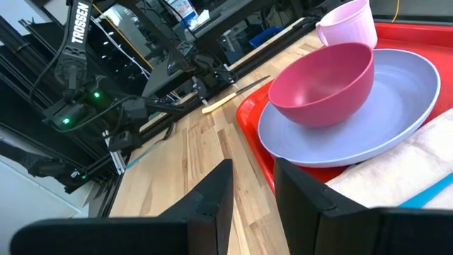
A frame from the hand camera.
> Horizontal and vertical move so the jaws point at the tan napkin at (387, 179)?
right by 6.2 inches, down by 3.2 inches
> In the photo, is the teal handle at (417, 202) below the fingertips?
yes
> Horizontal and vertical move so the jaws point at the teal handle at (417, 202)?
right by 6.5 inches, down by 3.3 inches
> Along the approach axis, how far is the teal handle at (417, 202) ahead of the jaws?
roughly 3.2 inches
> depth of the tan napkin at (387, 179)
roughly 9.6 inches
